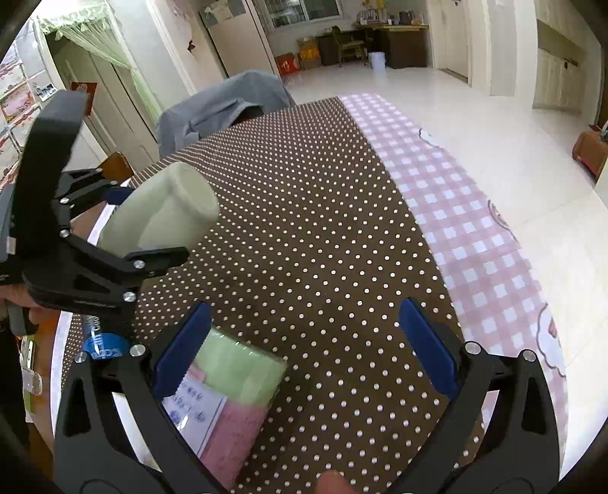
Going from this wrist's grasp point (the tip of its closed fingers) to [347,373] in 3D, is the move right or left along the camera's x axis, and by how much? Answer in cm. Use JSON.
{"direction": "right", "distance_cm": 2.8}

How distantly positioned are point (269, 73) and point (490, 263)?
2.525 feet

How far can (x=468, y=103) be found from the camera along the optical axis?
1674 millimetres

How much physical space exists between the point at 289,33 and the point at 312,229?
4801mm

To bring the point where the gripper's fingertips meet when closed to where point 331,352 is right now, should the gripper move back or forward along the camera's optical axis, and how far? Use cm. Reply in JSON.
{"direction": "forward", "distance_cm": 2.9}

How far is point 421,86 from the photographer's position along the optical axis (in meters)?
2.07

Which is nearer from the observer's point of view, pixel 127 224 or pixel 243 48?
pixel 127 224

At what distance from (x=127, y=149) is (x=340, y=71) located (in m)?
3.13

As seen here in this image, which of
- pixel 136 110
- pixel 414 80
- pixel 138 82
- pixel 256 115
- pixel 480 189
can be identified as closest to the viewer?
pixel 480 189

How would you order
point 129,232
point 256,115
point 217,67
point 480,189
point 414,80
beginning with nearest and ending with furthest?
point 129,232, point 480,189, point 256,115, point 414,80, point 217,67

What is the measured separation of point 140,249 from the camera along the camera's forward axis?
14.4 cm

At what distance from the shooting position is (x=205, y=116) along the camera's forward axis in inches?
26.25

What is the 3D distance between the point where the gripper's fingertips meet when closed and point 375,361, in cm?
7.4

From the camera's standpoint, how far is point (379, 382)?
0.14 m

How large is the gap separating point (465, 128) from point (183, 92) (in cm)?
244.5

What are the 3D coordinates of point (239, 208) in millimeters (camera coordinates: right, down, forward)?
(-84, -34, 288)

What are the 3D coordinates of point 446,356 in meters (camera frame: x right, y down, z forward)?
(0.050, 0.043, 0.065)

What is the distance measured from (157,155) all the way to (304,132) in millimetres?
2221

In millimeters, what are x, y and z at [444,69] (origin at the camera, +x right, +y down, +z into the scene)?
(2105, -2530, 2429)

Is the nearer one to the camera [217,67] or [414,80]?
[414,80]

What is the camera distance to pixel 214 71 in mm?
2279

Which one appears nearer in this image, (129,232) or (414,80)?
(129,232)

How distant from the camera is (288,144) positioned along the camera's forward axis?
1.182ft

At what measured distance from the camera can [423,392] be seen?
0.12m

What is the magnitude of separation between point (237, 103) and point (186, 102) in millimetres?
201

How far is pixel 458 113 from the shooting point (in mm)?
1576

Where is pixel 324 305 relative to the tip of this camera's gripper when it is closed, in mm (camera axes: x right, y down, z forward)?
(14, 20, 54)
